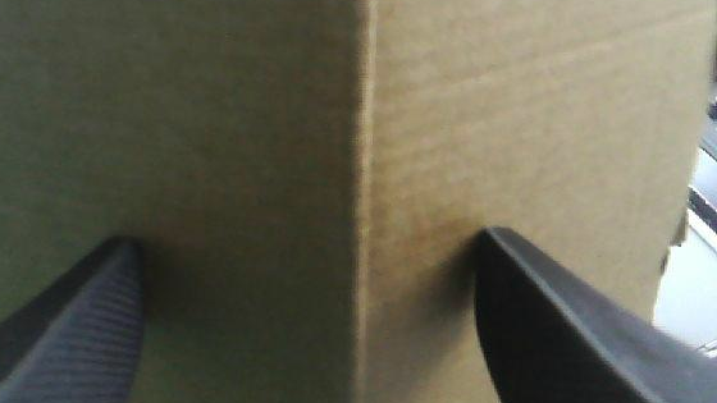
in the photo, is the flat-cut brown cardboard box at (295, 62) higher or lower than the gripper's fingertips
higher

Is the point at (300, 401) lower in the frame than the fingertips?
yes

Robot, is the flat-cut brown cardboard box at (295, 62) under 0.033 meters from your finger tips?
no

